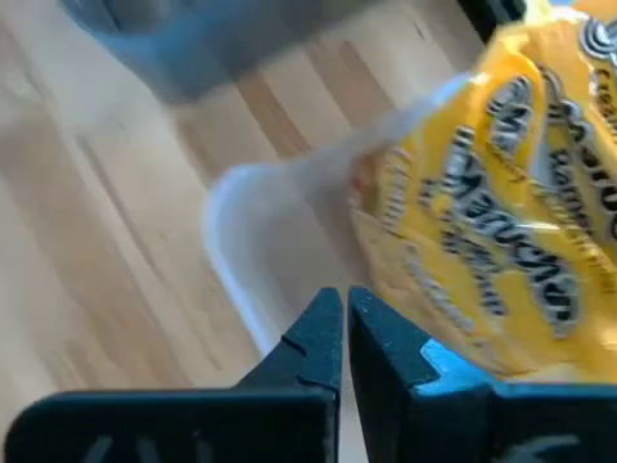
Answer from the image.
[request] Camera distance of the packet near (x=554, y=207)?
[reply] 0.137m from the camera.
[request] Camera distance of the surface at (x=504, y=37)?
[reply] 0.137m from the camera.
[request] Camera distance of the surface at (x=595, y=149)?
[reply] 0.131m from the camera.
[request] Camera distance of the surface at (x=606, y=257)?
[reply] 0.134m from the camera.
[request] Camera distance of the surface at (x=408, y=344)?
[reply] 0.072m from the camera.
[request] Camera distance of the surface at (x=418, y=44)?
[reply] 0.245m from the camera.
